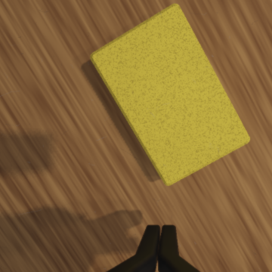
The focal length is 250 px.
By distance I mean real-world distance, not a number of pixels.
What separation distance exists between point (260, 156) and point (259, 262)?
8.5cm

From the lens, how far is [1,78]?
19.3 cm

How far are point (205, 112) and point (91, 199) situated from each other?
0.11 metres

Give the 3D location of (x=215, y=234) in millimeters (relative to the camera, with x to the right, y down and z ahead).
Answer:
(61, 76, 180)

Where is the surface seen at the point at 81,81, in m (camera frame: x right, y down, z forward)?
(-0.038, -0.039, 0.183)

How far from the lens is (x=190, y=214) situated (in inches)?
7.16

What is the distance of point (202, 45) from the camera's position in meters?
0.17

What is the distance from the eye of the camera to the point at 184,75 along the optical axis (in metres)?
0.15

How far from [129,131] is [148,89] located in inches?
1.63

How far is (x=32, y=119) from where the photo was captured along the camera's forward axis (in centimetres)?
19.4

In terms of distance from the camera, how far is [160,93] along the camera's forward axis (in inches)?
5.90

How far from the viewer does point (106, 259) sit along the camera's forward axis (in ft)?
0.65

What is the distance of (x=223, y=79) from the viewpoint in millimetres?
165

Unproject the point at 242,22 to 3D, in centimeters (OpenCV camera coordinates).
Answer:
(7.2, -7.8, 15.8)

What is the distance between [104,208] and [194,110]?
0.337 ft

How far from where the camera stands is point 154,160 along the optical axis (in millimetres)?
156
